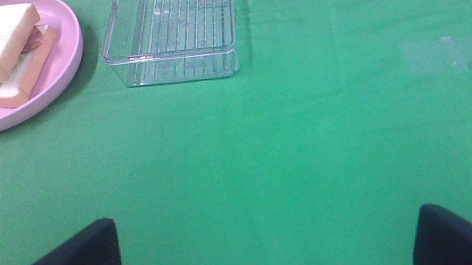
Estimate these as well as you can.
### do i go right to grab the bread slice at [15, 89]?
Nope

### side-to-side offset of the plate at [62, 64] from fingertips
Answer in cm. No need to be exact. Digits only. Use signs: + is right.
-21

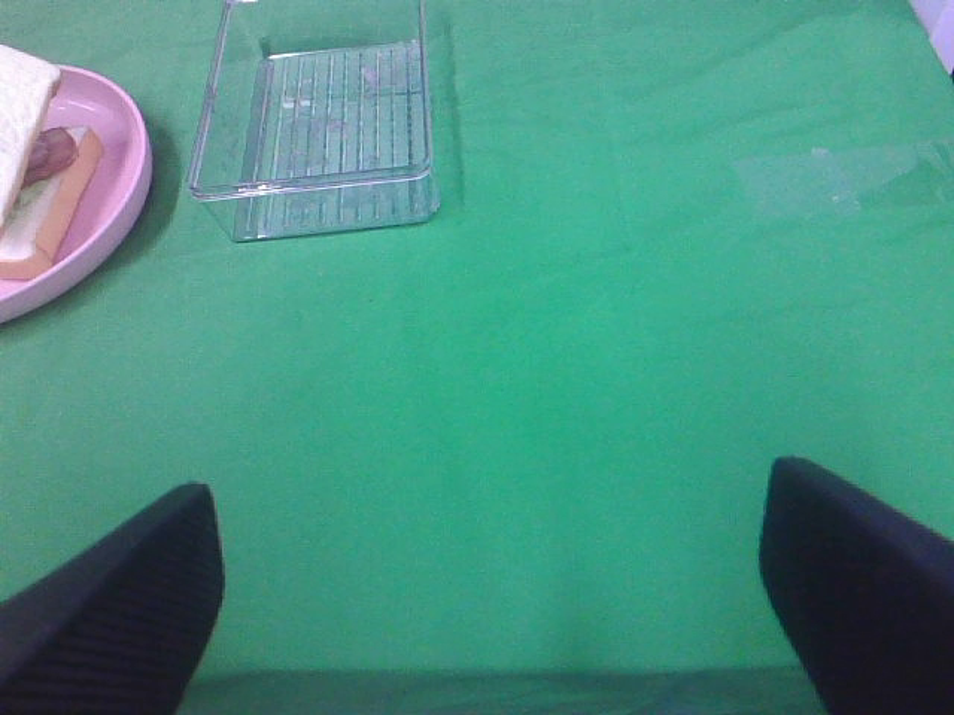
### do i go right to grab the bread slice at [38, 224]?
Nope

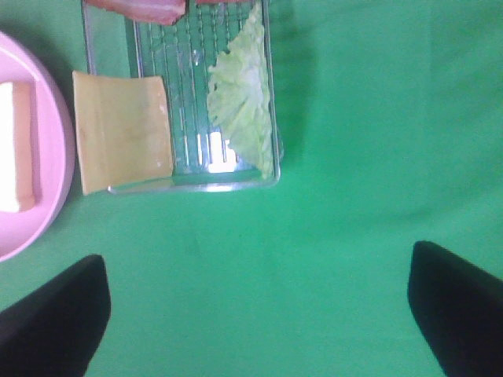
### do i go right to grab the plate at [53, 144]?
Nope

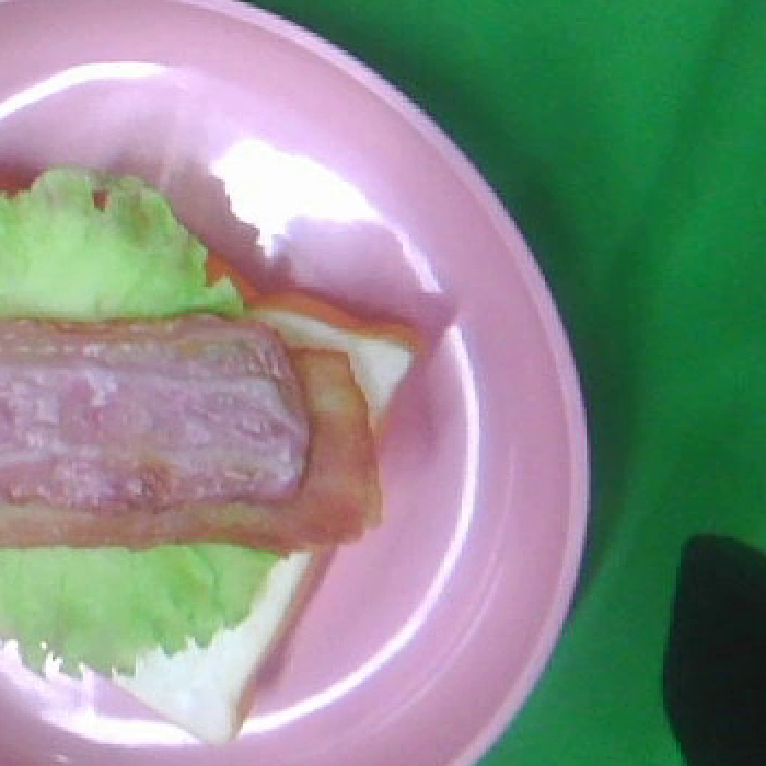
### do i go right to grab the green cloth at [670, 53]?
Yep

